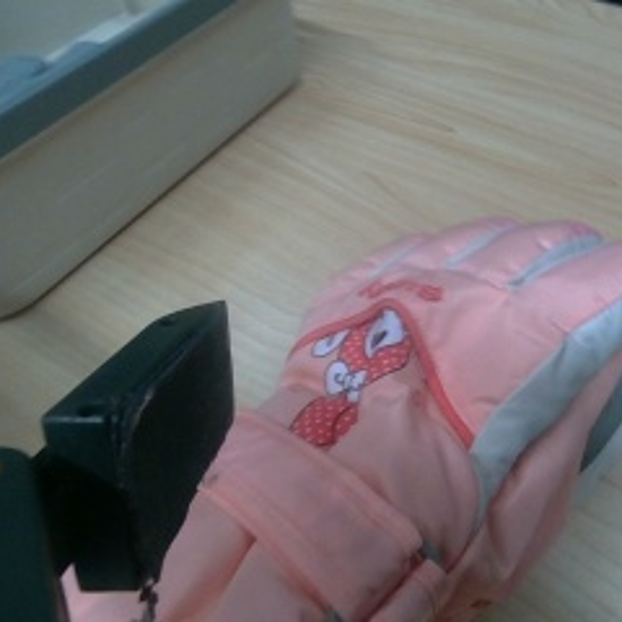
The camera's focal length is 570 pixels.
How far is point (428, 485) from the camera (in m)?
0.130
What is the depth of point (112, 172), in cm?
26.9
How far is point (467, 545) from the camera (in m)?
0.131
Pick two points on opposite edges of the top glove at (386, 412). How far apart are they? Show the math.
Real size ≈ 9.4 cm
Opposite edges: (293, 348), (557, 530)
Apparent size = √((557 − 293)² + (530 − 348)²) = 321 px
